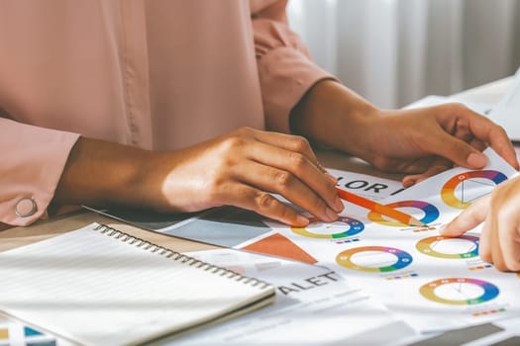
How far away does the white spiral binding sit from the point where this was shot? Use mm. Estimated at 1038 millimeters.
